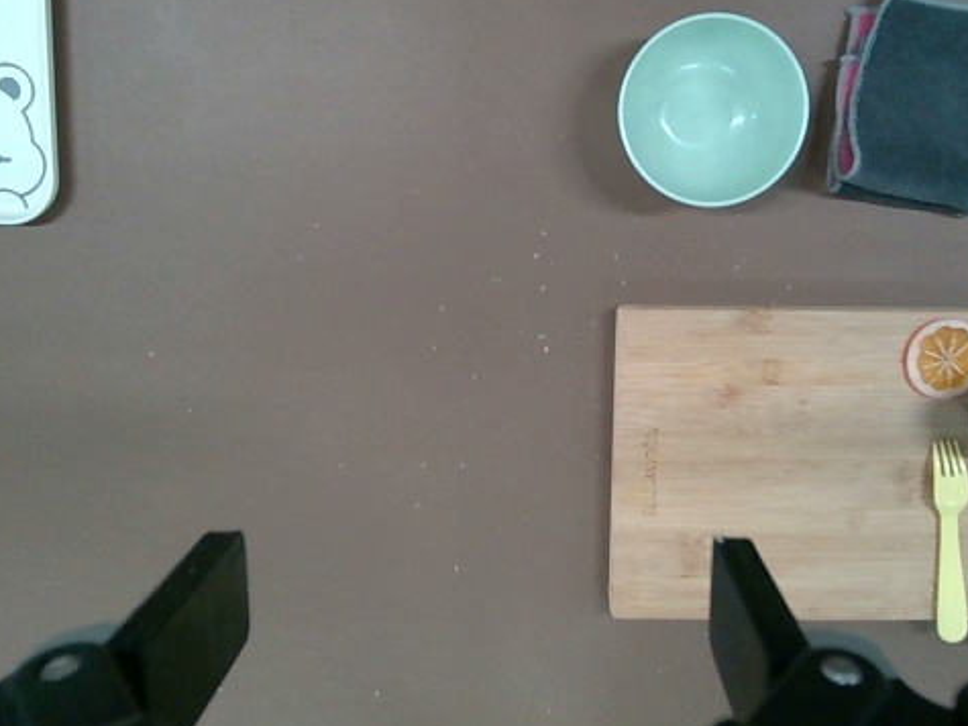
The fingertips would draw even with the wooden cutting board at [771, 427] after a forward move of 39.4cm.
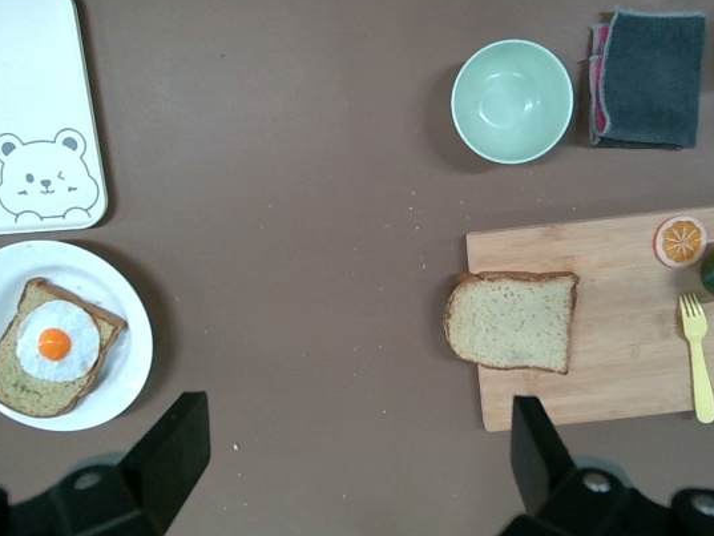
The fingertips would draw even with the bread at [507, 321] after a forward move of 39.1cm.
